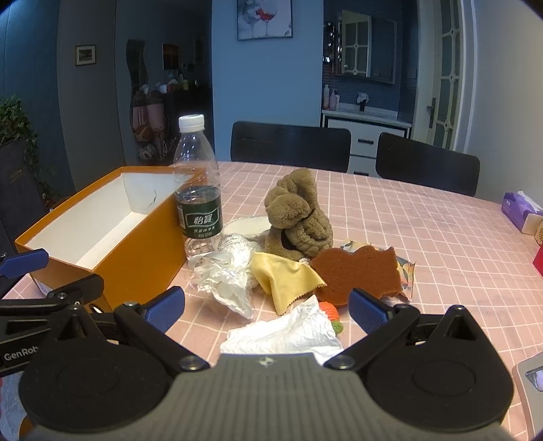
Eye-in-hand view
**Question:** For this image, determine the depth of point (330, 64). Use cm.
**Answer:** 201.3cm

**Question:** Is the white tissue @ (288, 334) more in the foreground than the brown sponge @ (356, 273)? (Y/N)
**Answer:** Y

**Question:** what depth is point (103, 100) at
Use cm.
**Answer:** 193.4cm

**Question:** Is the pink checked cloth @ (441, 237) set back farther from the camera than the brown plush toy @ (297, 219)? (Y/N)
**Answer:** Y

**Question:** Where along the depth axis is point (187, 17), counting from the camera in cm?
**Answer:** 275.3cm

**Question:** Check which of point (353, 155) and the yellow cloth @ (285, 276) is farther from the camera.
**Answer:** point (353, 155)

